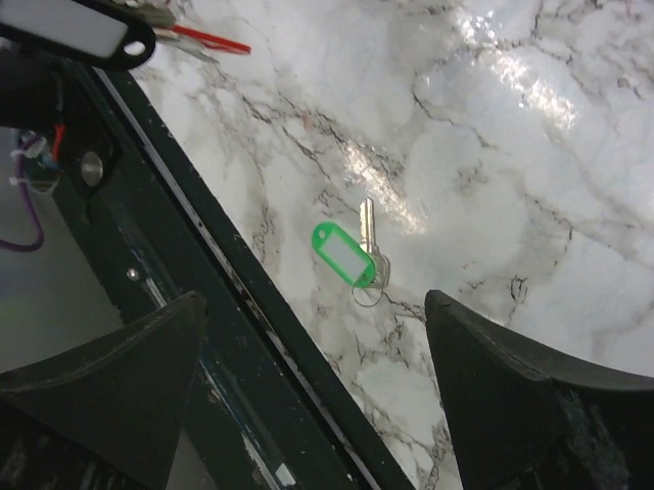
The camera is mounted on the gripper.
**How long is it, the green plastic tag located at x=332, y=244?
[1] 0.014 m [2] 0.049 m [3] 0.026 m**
2

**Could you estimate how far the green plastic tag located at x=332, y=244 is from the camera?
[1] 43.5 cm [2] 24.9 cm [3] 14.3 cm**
2

